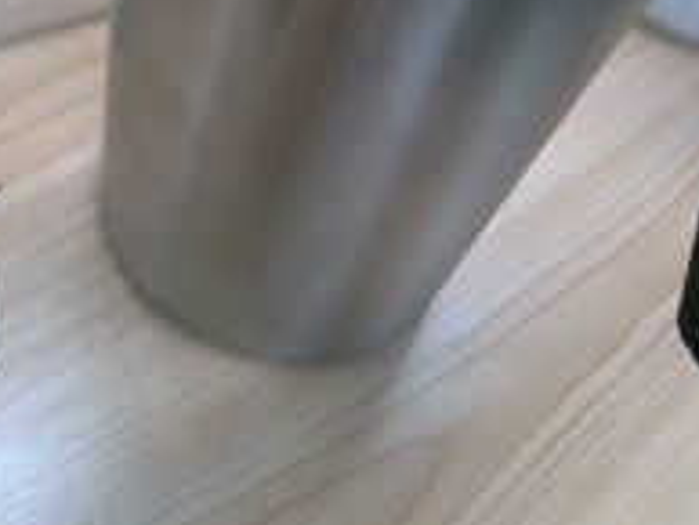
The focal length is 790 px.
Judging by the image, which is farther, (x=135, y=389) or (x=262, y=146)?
(x=135, y=389)

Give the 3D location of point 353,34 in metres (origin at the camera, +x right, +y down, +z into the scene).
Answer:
(0.000, -0.031, 0.104)

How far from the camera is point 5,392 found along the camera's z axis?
154 millimetres

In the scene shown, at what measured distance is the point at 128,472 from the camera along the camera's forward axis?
0.15 metres

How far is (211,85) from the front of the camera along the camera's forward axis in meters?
0.12

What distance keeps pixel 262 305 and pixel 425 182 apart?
0.05m

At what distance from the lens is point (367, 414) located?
0.570 ft

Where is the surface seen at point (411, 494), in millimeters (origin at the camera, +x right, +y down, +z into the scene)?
(12, 47, 167)

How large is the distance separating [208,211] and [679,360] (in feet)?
0.43

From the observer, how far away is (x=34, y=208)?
17.7 cm

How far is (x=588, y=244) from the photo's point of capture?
0.724 ft

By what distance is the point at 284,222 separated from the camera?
0.445 feet

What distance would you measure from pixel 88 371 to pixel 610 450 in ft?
0.38

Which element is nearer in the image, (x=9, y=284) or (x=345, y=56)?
(x=345, y=56)

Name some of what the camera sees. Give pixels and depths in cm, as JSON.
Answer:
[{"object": "tall brushed-steel tumbler", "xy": [367, 41], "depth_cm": 10.5}]

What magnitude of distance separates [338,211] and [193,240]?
3.1 cm

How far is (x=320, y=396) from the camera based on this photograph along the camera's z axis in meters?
0.17

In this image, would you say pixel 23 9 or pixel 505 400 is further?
pixel 23 9
